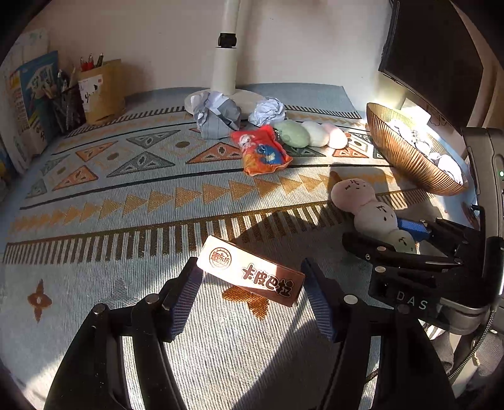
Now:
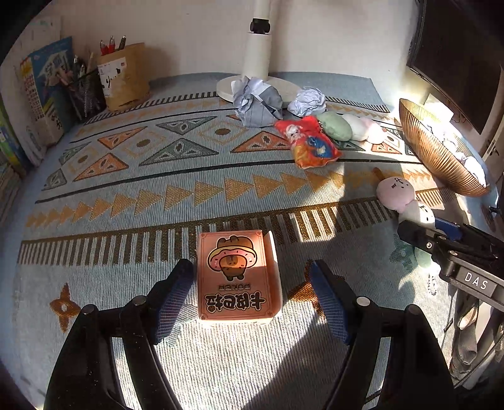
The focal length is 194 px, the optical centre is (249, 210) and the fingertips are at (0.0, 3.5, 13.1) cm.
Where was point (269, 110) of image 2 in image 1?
[225, 122]
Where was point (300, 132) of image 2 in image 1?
[251, 141]
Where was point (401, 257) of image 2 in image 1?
[356, 261]
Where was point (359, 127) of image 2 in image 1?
[318, 133]
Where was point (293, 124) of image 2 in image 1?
[246, 134]
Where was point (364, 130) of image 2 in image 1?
[323, 136]
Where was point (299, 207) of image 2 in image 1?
[243, 212]
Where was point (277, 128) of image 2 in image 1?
[232, 139]
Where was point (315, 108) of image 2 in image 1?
[273, 117]
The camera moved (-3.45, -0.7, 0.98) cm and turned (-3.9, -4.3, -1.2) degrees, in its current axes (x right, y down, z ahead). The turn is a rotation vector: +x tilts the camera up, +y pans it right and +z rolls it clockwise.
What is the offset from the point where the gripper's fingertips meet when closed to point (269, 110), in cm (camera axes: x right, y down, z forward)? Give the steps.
Same point in image 1: (225, 122)
Lens distortion: too large to triangulate
Depth by eye ~ 20.9 cm
Right of the camera ~ 2.3 cm
Down from the camera ~ -12.0 cm
Offset = (right, down, depth) - fingertips = (2.3, -12.0, 20.9) - (0.0, 3.5, 13.1) = (2.3, -15.5, 7.8) cm
Between the fingers? no
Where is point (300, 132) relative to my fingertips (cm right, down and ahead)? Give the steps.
Same point in image 1: (251, 141)
Lens distortion: too large to triangulate
Depth by eye ~ 18.5 cm
Right of the camera ~ 5.2 cm
Down from the camera ~ -8.1 cm
Offset = (right, down, depth) - fingertips = (5.2, -8.1, 18.5) - (0.0, 3.5, 13.1) = (5.2, -11.6, 5.4) cm
Between the fingers? no
